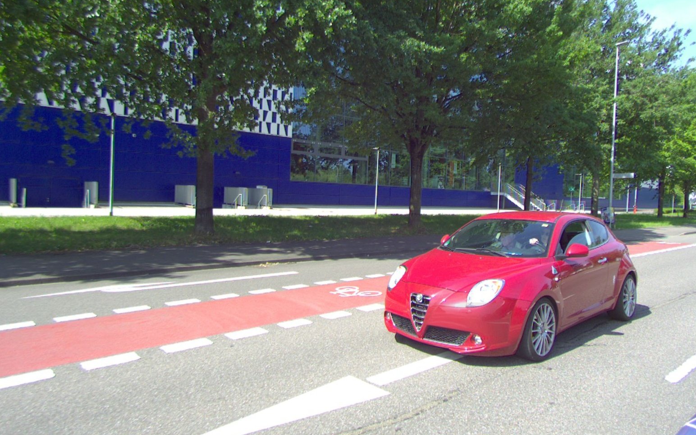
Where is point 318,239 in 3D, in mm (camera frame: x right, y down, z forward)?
(-1062, 736, 16080)

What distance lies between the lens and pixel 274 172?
3140cm

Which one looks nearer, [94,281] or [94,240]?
[94,281]

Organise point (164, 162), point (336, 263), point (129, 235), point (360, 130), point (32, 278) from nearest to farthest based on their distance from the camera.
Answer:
point (32, 278), point (336, 263), point (129, 235), point (360, 130), point (164, 162)

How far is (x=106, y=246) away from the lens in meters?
11.7

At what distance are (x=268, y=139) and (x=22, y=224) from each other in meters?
18.2

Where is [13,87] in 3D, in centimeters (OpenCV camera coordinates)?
(-909, -341, 1192)

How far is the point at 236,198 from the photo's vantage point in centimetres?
2740

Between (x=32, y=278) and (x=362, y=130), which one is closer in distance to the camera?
(x=32, y=278)

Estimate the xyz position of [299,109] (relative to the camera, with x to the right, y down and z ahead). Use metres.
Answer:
(-2.32, -5.00, 21.42)

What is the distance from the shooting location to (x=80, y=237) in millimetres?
12733

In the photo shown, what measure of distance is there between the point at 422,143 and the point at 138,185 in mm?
16542

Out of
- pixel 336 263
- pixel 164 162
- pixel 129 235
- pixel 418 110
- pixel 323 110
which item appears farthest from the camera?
pixel 164 162

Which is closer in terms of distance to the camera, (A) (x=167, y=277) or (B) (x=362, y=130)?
(A) (x=167, y=277)

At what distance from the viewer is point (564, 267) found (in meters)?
4.78

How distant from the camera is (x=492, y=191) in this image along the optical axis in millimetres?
49202

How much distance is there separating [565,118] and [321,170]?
3075 centimetres

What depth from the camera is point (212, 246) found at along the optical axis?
12814 millimetres

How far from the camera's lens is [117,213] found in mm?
19367

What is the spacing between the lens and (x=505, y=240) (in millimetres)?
6253

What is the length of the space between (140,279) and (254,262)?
291 centimetres

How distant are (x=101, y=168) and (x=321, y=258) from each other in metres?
18.1

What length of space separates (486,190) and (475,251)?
45.6 metres
